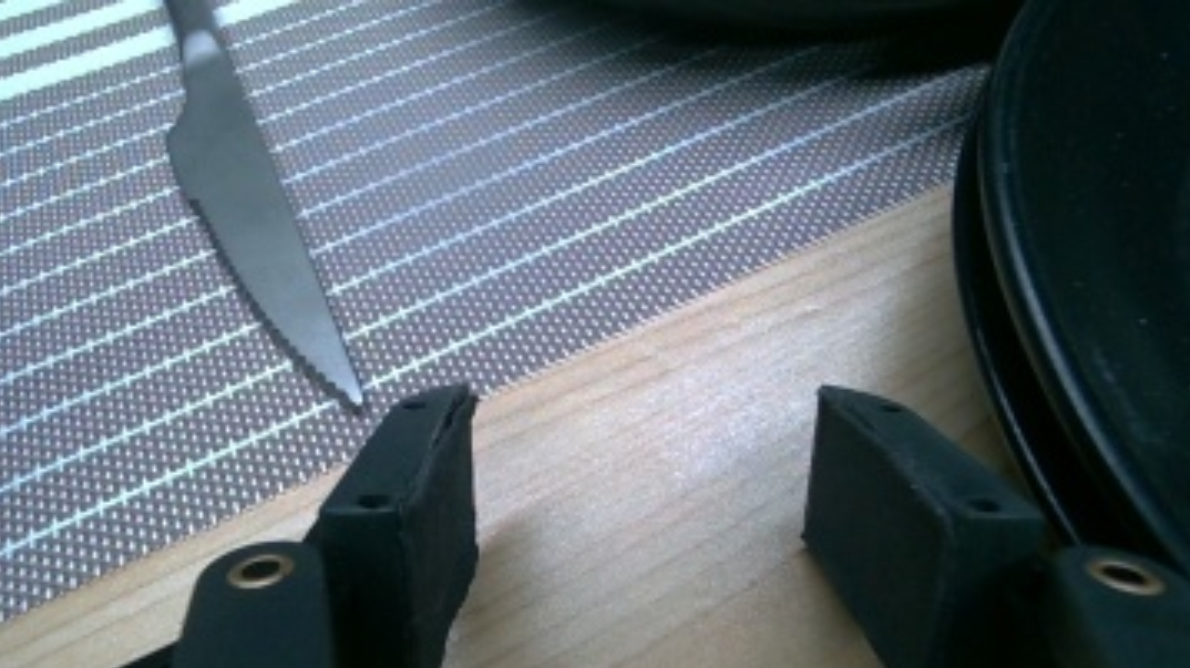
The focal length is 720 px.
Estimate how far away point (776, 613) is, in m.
0.102
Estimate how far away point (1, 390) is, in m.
0.135
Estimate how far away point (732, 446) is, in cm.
11.7
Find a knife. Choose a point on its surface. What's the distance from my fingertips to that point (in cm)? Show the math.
Where the fingertips would meet: at (635, 449), depth ≈ 11.4 cm
Knife: at (221, 161), depth ≈ 16.4 cm
Forward = object depth − fingertip depth = 16.4 − 11.4 = 5.0 cm
Right of the fingertips ≈ -9.0 cm
Down from the fingertips ≈ -6.3 cm
Total distance = √(forward² + right² + down²) = √(5.0² + (-9.0)² + (-6.3)²) = 12.1 cm
